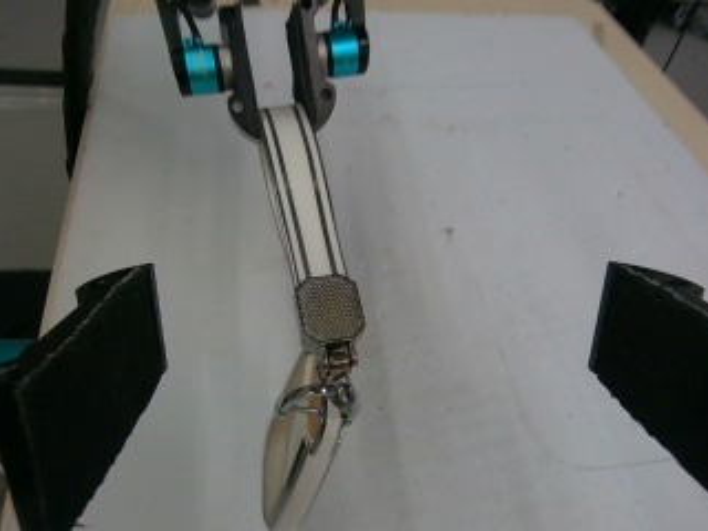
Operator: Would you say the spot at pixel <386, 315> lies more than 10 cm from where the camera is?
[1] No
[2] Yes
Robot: 2
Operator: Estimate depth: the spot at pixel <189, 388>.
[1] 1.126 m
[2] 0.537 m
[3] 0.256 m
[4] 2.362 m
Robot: 3
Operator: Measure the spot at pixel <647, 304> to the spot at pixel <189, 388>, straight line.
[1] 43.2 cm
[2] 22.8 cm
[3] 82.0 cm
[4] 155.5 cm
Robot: 2
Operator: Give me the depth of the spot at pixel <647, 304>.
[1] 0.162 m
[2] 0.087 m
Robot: 2
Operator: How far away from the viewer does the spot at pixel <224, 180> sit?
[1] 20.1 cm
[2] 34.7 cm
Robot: 2
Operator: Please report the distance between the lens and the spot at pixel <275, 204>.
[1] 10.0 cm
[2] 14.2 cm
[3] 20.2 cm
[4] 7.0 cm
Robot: 2
